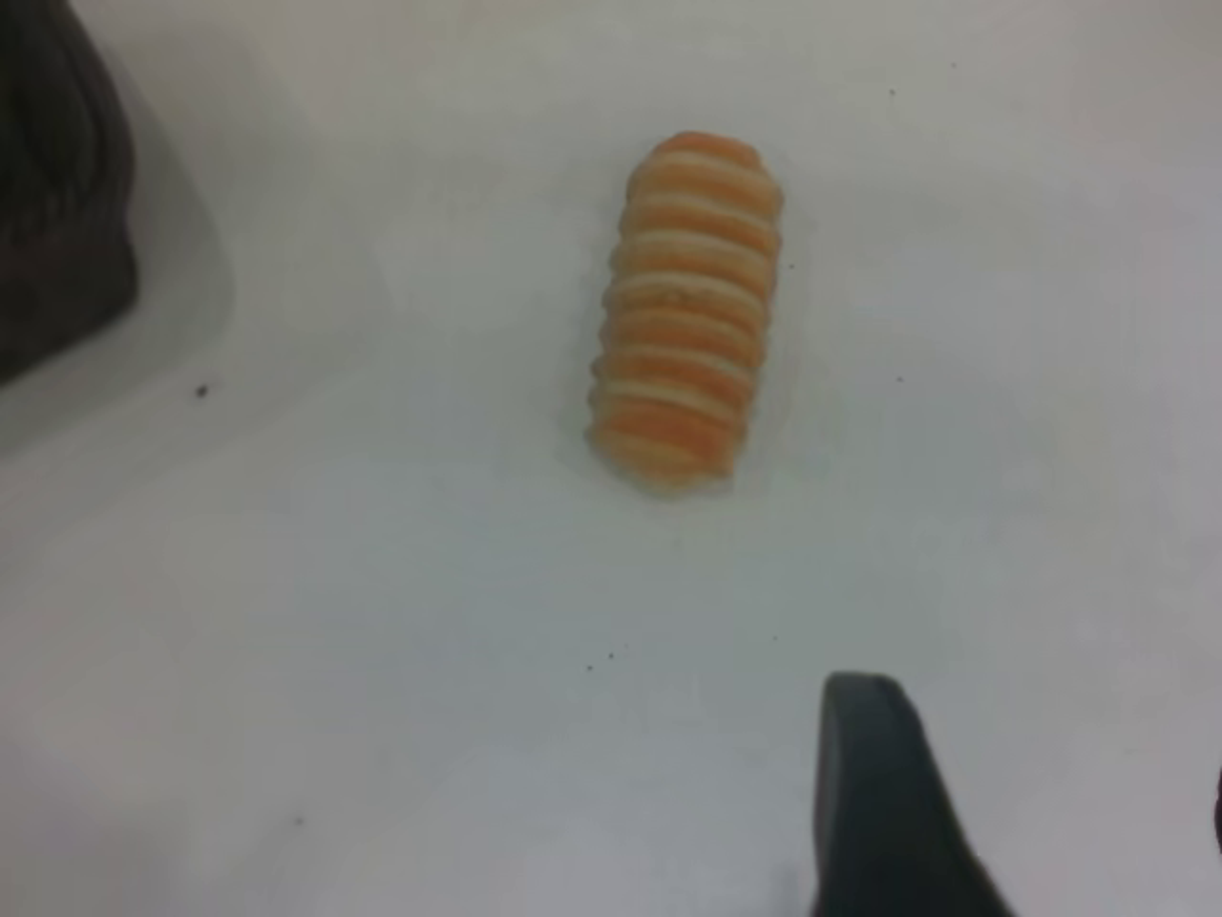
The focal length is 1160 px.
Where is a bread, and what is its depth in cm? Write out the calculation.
Position in the image: (682, 306)
Opposite edges: (659, 490), (715, 136)
Size in the image = √((715 - 659)² + (490 - 136)²) = 358 px
True size ≈ 14.3 cm
Depth = focal length × true size / size in the image = 1160 × 14.3 / 358 = 46.3 cm
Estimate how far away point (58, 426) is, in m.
0.46
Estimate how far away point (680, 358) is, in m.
0.41
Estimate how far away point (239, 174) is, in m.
0.50
